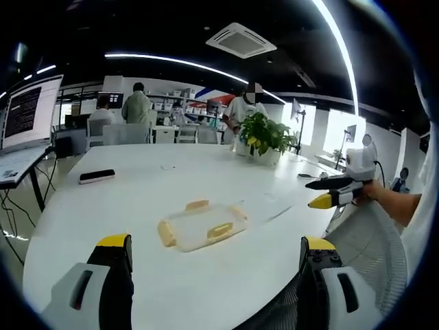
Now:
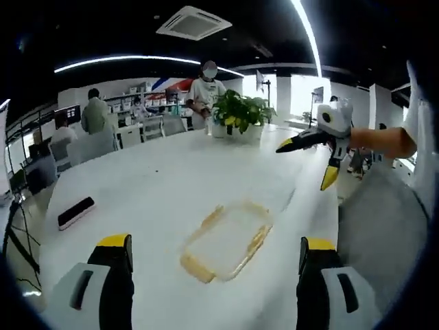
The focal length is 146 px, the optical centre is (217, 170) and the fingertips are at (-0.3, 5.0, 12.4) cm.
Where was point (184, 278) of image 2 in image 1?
[154, 236]
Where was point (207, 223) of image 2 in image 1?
[190, 209]
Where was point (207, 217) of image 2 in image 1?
[191, 203]
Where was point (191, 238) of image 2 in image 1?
[174, 215]
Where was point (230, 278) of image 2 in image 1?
[187, 251]
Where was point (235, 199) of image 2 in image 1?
[224, 202]
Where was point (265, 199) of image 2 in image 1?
[250, 210]
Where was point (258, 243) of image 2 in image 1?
[222, 235]
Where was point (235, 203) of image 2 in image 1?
[221, 204]
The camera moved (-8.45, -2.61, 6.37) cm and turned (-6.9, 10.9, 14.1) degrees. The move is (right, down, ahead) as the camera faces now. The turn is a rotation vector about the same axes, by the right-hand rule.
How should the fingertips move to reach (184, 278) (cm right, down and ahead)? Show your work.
In image 1: (154, 236)
Lens distortion: noticeable, but triangulation still works here
With the camera's turn undone = (154, 236) rotated by (6.9, -10.9, -14.1) degrees = (140, 238)
Disparity in x = 140 − 184 = -44 px
Pixels from centre = 140 − 217 = -77 px
Depth = (focal length × move right − pixels from centre × move ahead) / disparity = (146 × (-8.45) − (-77) × 6.37) / (-44) = (-1233.7 − (-490.49)) / (-44) = -743.21 / (-44) = 16.9 cm
Right of the camera ≈ -4.8 cm
Down from the camera ≈ 16.0 cm
Offset = (right, down, depth) − fingertips = (-4.8, 16.0, 16.9) − (-0.3, 5.0, 12.4) = (-4.5, 11.0, 4.5) cm
If I closed now, would that point be between the fingertips? no
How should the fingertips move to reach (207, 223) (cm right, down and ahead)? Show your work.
In image 1: (190, 209)
Lens distortion: small
With the camera's turn undone = (190, 209) rotated by (6.9, -10.9, -14.1) degrees = (170, 201)
Disparity in x = 170 − 207 = -37 px
Pixels from centre = 170 − 217 = -47 px
Depth = (focal length × move right − pixels from centre × move ahead) / disparity = (146 × (-8.45) − (-47) × 6.37) / (-37) = (-1233.7 − (-299.39)) / (-37) = -934.31 / (-37) = 25.3 cm
Right of the camera ≈ -1.8 cm
Down from the camera ≈ 9.7 cm
Offset = (right, down, depth) − fingertips = (-1.8, 9.7, 25.3) − (-0.3, 5.0, 12.4) = (-1.5, 4.7, 12.9) cm
If I closed now, would that point be between the fingertips? no
